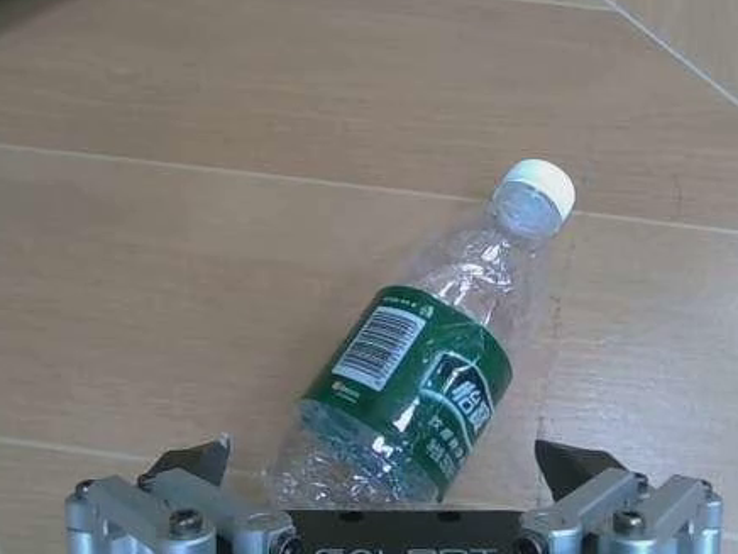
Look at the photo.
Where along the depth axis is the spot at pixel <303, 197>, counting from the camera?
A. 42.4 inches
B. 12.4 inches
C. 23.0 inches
B.
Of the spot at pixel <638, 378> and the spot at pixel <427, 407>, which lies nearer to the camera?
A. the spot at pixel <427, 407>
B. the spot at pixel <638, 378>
A.
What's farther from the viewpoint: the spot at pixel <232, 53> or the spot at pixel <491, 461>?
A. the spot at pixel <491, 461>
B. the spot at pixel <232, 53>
B.
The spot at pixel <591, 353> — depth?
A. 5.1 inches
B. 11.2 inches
B.
